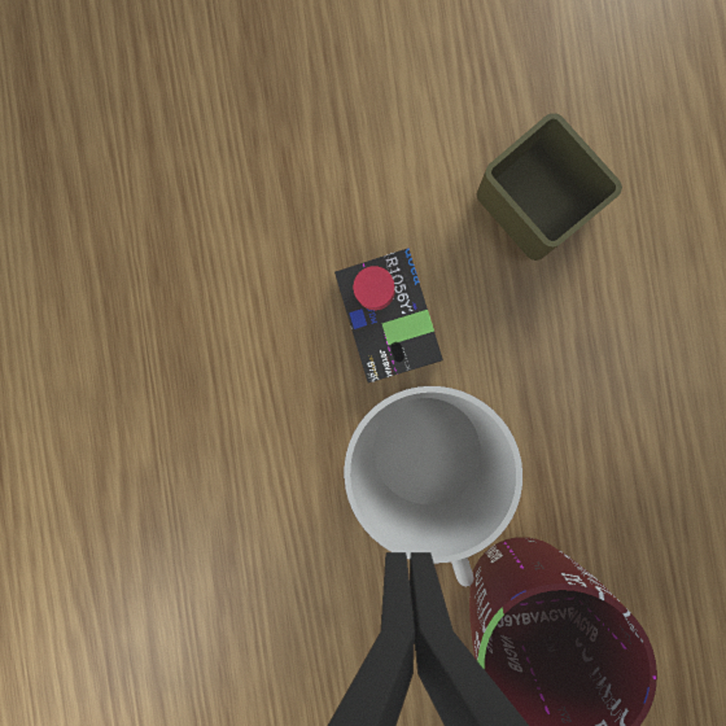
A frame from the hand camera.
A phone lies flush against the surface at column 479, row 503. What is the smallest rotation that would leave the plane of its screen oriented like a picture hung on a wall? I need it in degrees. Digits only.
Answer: 7
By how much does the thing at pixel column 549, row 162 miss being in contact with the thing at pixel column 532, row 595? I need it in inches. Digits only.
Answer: 7.6
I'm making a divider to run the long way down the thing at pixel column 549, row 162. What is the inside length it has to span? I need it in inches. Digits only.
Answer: 2.4
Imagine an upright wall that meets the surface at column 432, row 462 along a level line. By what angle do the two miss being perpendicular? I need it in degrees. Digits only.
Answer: 0
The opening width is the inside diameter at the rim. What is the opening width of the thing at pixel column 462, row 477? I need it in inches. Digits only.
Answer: 3.7
